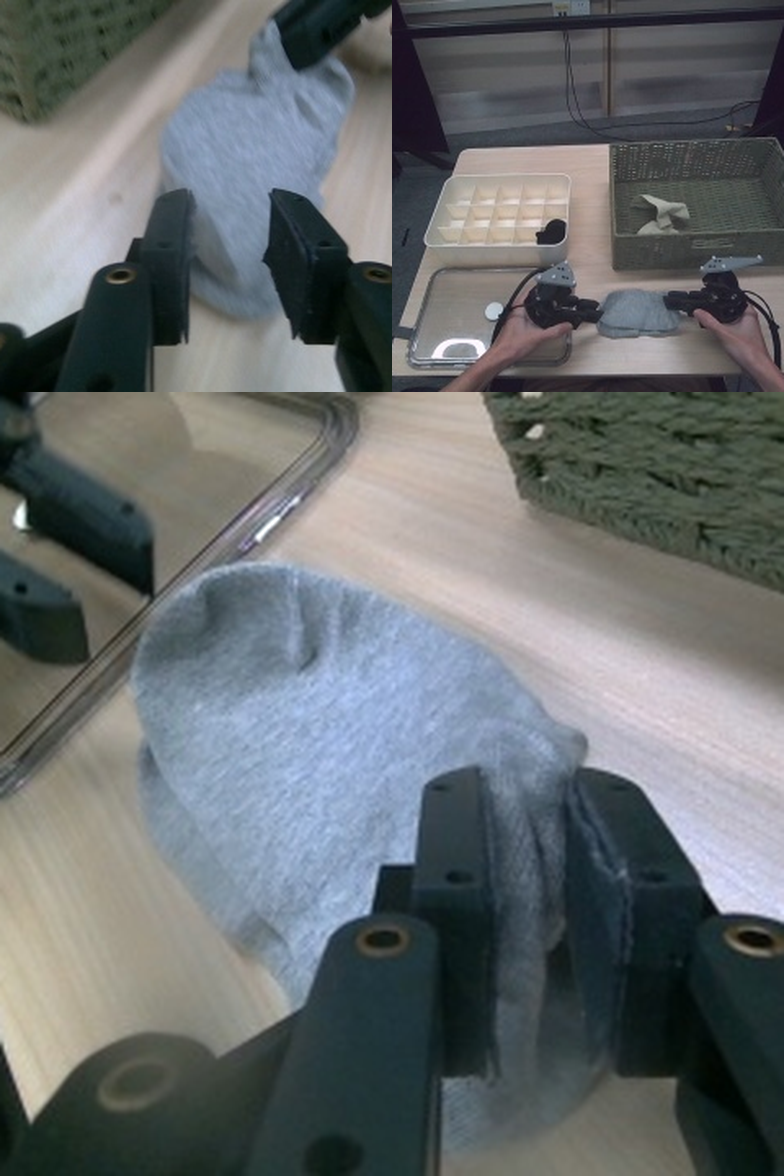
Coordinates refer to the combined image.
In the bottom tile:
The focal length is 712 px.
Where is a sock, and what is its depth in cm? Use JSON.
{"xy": [312, 720], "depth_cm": 15.4}
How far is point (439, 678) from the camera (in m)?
0.144
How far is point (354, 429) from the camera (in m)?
0.257
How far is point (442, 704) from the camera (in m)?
0.138
